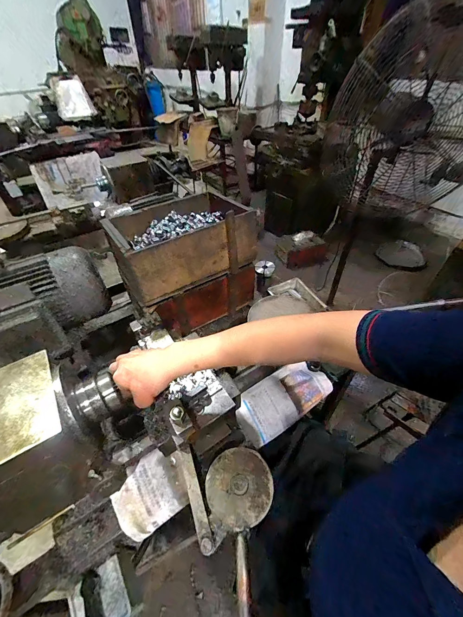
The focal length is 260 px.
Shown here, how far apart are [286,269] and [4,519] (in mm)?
2320

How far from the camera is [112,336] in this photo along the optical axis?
1.366m

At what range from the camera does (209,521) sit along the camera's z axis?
0.364 meters

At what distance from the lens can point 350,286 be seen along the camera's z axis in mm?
2151

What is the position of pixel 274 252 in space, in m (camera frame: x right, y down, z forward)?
(0.394, -0.514, 2.414)

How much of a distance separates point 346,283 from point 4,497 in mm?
2257

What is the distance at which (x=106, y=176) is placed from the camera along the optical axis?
3.771ft

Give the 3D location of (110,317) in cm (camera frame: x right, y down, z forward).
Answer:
(-40.4, 3.0, 87.5)

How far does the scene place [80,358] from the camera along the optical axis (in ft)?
2.225

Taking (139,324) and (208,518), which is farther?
(139,324)

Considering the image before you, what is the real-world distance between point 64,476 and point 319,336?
428 mm

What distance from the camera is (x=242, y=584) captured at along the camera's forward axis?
1.079 feet

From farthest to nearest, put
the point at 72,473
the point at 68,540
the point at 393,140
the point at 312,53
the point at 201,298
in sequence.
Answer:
1. the point at 312,53
2. the point at 393,140
3. the point at 201,298
4. the point at 68,540
5. the point at 72,473

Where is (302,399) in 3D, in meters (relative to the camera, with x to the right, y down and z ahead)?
(0.176, 0.225, 0.652)

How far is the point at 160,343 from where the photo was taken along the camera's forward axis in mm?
605

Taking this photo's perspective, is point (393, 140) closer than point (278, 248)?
Yes

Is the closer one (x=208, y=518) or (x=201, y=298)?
(x=208, y=518)

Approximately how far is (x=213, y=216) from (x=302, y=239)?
1732 mm

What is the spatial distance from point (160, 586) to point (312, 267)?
2.192m

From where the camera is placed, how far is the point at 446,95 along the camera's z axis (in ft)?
2.830

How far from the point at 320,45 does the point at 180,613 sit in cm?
302.5

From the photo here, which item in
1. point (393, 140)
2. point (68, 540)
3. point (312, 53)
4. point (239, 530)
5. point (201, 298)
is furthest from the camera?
point (312, 53)

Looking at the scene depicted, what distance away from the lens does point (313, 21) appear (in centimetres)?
173.7
